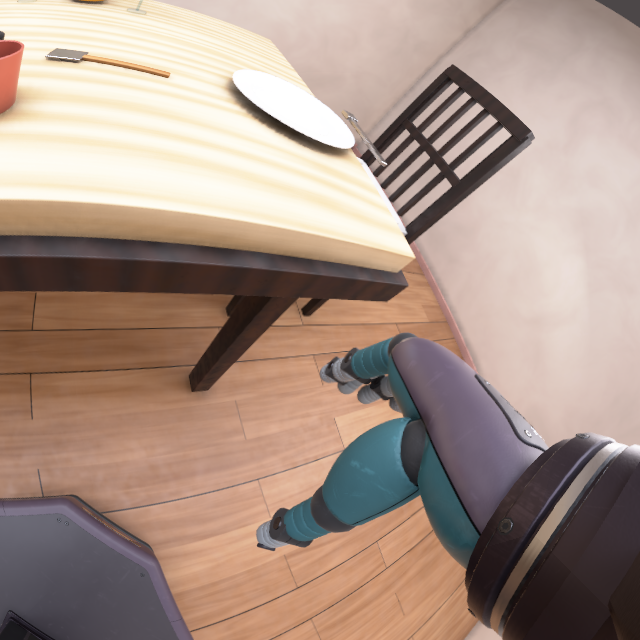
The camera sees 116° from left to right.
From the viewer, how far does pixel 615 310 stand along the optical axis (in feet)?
4.043

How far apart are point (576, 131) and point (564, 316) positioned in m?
1.210

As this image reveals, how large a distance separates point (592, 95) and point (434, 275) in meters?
1.827

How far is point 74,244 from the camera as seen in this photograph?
0.190 m

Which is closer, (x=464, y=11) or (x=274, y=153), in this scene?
(x=274, y=153)

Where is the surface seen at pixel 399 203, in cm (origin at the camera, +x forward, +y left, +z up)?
(243.2, -65.8, 96.4)

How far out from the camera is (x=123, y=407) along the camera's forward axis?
2.408 ft

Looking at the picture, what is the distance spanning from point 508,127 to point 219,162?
822 mm

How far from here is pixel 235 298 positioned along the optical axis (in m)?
1.034

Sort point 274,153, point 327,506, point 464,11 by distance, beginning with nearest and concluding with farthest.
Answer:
point 327,506
point 274,153
point 464,11

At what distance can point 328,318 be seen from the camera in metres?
1.393

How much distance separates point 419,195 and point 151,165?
34.53 inches

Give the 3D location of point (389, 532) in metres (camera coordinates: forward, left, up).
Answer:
(1.012, -0.270, -0.825)

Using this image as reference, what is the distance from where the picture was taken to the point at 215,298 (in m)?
1.095

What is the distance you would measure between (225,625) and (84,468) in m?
0.580

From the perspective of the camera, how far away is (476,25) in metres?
1.606

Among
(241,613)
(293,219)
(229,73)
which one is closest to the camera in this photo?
(293,219)

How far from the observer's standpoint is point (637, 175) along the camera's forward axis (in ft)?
3.342

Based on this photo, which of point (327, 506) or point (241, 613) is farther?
point (241, 613)

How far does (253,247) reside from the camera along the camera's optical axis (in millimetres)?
294

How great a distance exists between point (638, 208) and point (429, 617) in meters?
2.353

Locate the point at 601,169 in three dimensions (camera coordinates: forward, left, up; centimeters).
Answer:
(120.1, -169.6, 90.6)

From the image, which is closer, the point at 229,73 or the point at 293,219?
the point at 293,219
